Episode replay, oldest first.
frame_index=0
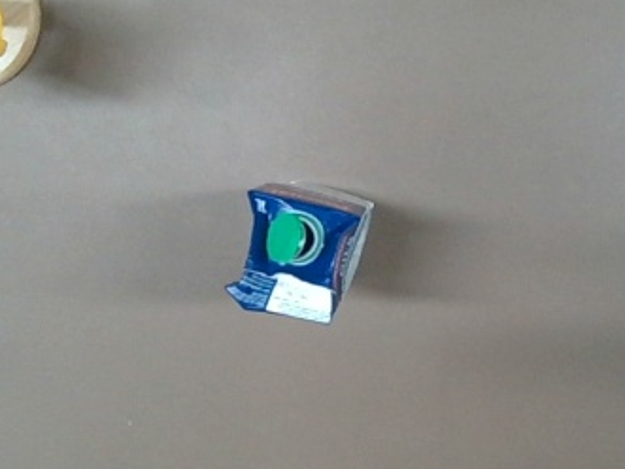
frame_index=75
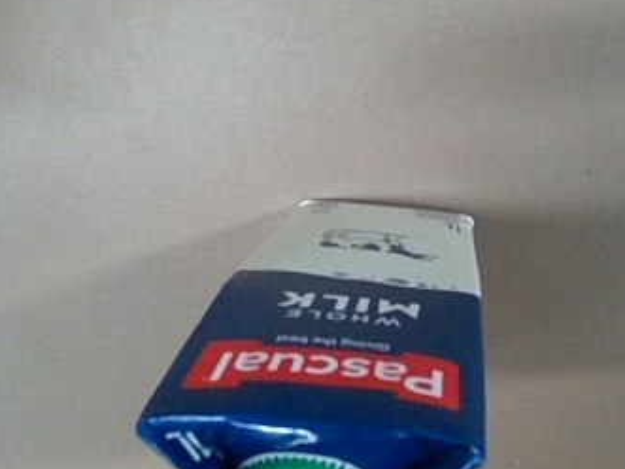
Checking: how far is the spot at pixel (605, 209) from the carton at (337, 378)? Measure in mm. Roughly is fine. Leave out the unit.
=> 200
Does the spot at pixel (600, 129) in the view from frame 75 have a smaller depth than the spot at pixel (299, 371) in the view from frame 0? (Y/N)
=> Y
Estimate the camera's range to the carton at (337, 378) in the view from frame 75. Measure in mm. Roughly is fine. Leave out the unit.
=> 152
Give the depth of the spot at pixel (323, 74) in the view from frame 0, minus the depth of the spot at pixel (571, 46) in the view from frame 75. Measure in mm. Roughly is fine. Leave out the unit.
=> 332
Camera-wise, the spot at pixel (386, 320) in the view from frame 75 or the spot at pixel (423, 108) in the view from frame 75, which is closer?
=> spot at pixel (386, 320) in the view from frame 75
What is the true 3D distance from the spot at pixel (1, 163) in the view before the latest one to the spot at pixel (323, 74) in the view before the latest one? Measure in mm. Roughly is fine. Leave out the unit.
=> 296
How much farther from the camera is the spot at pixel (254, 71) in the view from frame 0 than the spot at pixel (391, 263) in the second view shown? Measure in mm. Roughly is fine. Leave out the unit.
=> 402
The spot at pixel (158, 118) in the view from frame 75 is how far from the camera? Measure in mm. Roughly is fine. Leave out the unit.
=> 322
